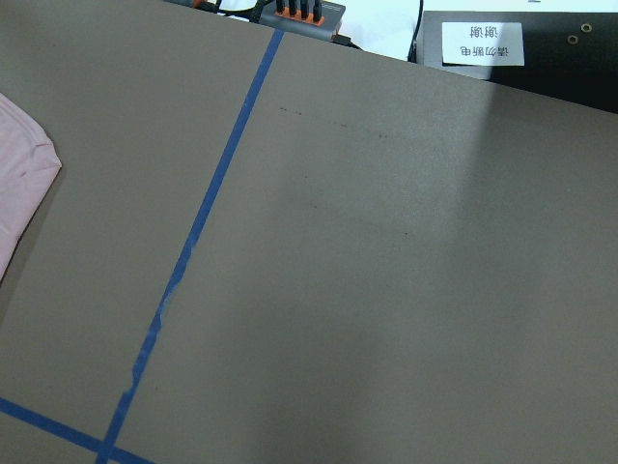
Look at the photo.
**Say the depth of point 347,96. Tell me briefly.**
The camera is 16.3 in from point 347,96.

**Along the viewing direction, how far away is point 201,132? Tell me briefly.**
Roughly 16.4 in from the viewpoint.

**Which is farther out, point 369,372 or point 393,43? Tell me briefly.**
The more distant is point 393,43.

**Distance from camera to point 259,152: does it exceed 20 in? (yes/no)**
no

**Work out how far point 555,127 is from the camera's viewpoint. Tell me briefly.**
It's about 15.5 in away.

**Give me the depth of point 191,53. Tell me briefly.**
17.2 in, roughly.

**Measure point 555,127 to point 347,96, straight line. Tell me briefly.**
About 7.4 in.

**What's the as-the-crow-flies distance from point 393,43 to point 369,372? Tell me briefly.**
It's about 15.1 in.

